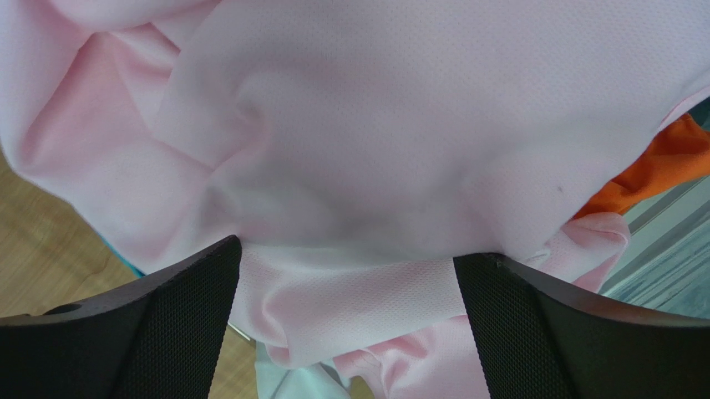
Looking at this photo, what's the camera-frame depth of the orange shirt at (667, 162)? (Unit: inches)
Around 7.1 inches.
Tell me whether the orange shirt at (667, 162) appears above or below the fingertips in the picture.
Above.
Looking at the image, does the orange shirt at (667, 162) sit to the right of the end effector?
Yes.
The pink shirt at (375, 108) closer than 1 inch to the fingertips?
No.
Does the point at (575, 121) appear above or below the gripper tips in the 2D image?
Above.
